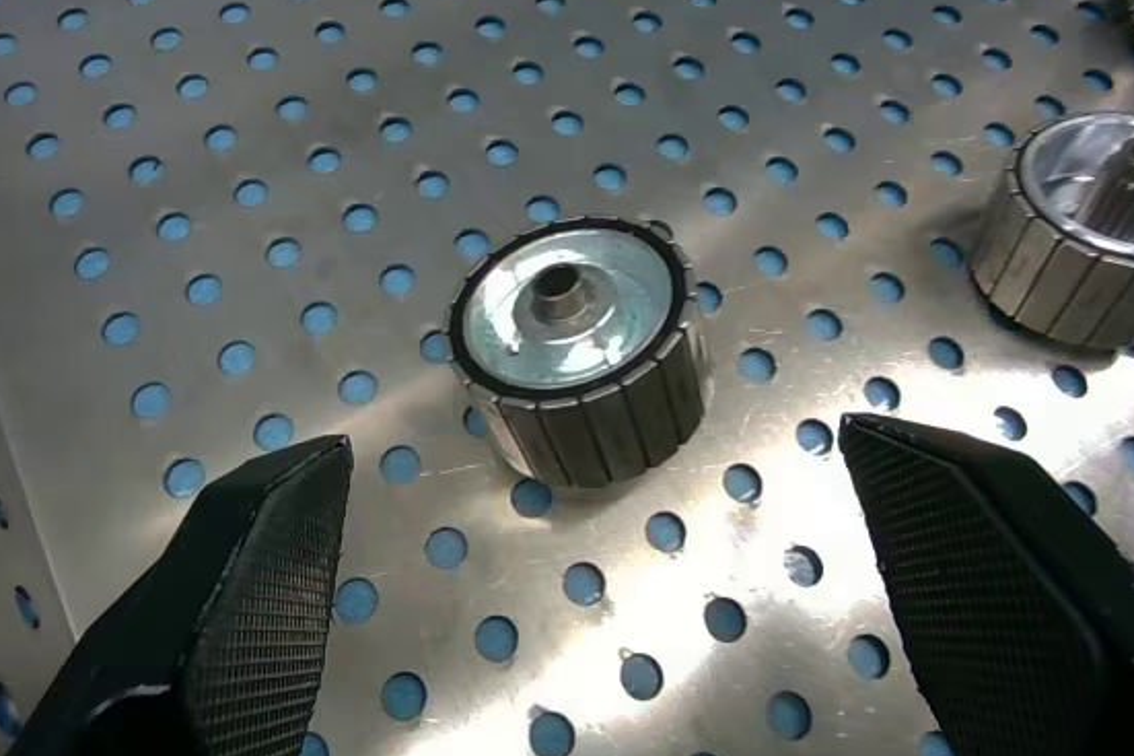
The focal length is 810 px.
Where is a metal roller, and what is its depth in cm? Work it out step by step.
Pixel: (575, 340)
Opposite edges: (557, 222), (600, 484)
Apparent span = √((600 - 557)² + (484 - 222)²) = 266 px
Actual span ≈ 4.1 cm
Distance = focal length · actual span / apparent span = 810 · 4.1 / 266 = 12.5 cm
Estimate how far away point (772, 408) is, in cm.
14.2
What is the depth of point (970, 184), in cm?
16.4
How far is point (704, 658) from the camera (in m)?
0.123
